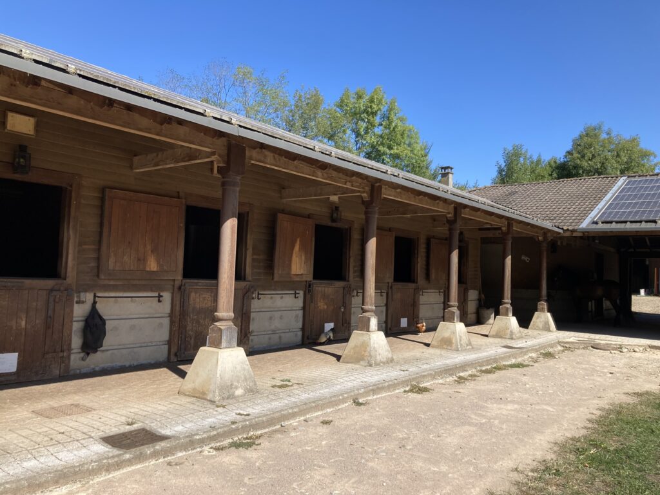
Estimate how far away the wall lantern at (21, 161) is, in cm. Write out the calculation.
Opposite edges: (22, 144), (21, 174)
Physical size: about 33.2 cm
Apparent size = sqrt((22 - 21)^2 + (174 - 144)^2) = 30 px
Focal length: about 500 px
Depth = focal length * physical size / apparent size = 500 * 33.2 / 30 = 553.3 cm
